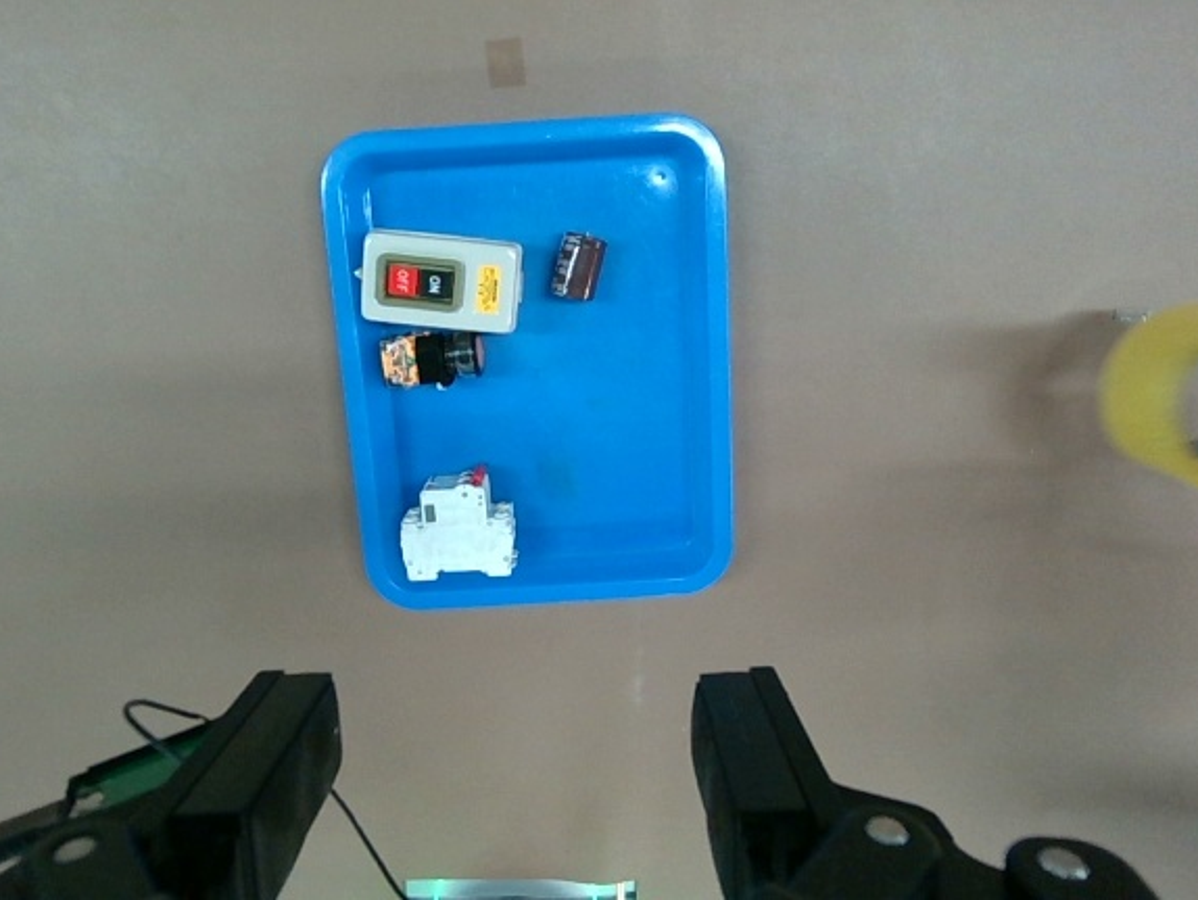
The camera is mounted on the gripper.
(1) Would panning the wrist camera slightly right bring the tape nearer the image centre?
Solution: Yes
(2) Relative to the tape, is the camera's pointing error a rightward one?
Solution: No
